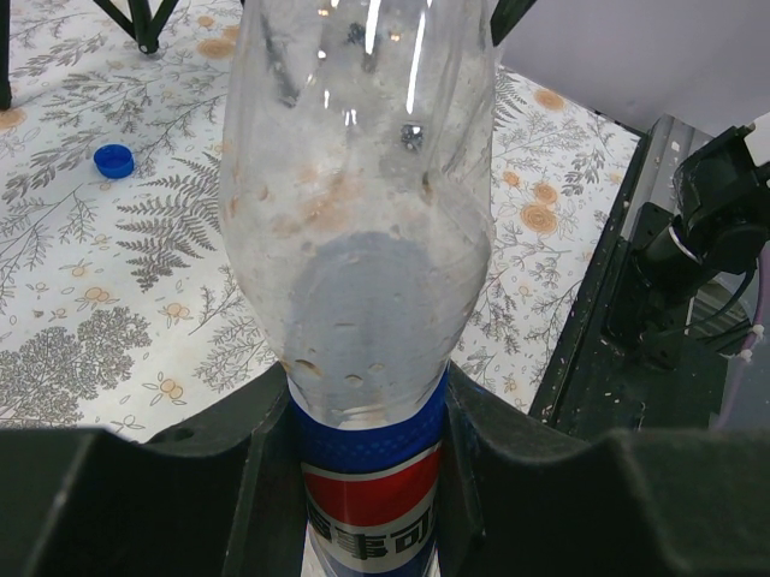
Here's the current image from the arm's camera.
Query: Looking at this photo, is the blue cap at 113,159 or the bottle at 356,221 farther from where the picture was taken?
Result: blue cap
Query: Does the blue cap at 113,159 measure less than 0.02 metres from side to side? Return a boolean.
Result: False
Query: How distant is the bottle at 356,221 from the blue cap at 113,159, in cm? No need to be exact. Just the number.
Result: 43
